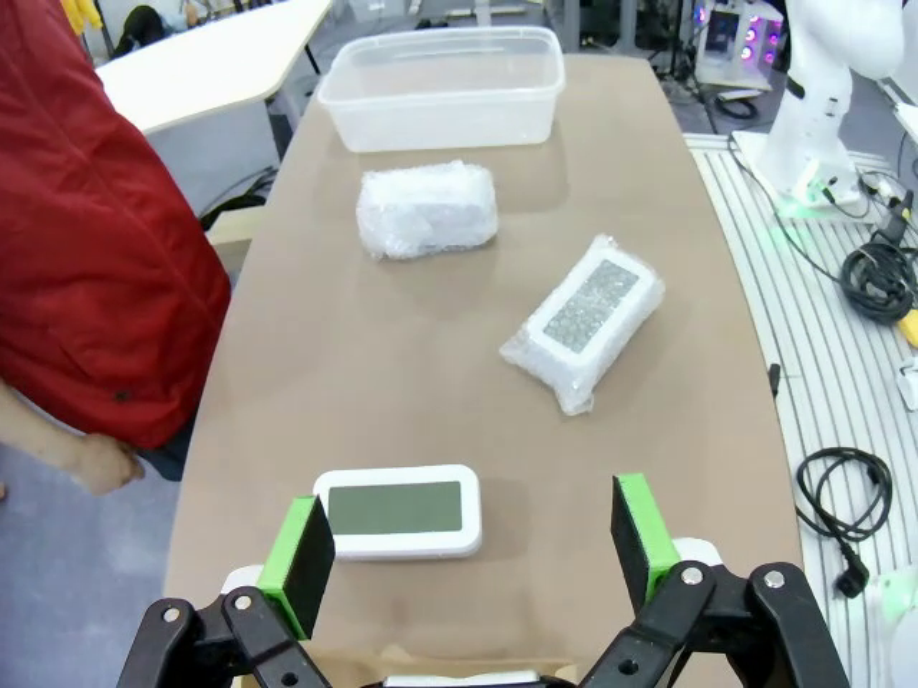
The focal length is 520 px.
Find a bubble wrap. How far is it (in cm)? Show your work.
Pixel: (416, 211)
Edge pixels: (357, 219), (495, 201)
Apparent span = √((495 − 357)² + (219 − 201)²) = 139 px
True span ≈ 15.0 cm
Depth = focal length × true span / apparent span = 520 × 15.0 / 139 = 56.1 cm
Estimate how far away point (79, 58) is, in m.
0.42
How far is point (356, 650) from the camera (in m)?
0.38
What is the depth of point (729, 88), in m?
2.17
